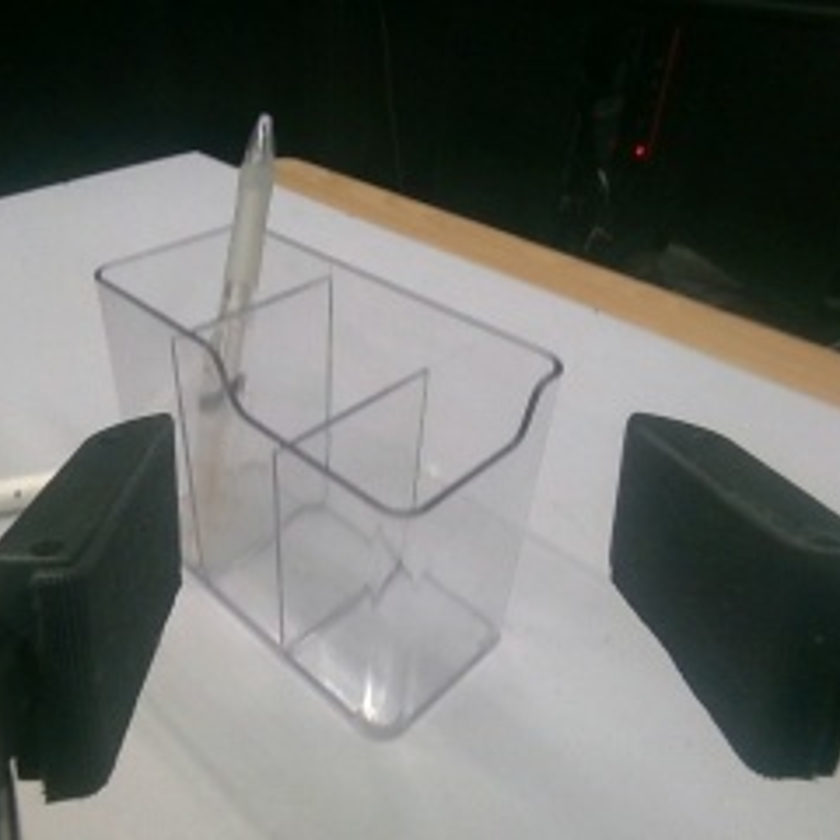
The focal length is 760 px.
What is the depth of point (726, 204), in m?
1.724
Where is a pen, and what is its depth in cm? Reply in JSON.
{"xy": [243, 225], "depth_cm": 24.8}
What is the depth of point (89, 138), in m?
0.906
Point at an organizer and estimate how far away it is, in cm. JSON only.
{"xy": [365, 509], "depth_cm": 17.0}
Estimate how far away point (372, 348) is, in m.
0.236
